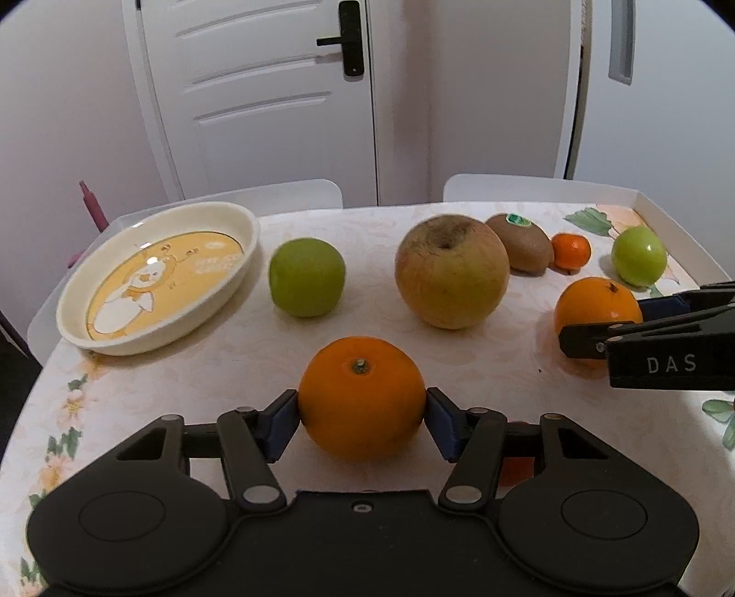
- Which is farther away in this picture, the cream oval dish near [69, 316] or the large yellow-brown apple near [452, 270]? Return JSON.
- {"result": "cream oval dish"}
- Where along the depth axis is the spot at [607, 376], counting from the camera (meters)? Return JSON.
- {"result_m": 0.182}
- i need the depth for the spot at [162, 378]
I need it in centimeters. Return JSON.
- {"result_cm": 20.2}
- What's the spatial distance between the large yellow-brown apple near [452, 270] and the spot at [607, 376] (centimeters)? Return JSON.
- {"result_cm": 12.8}
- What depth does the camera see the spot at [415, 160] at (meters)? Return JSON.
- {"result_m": 1.131}
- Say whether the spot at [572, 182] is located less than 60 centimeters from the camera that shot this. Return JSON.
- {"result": true}
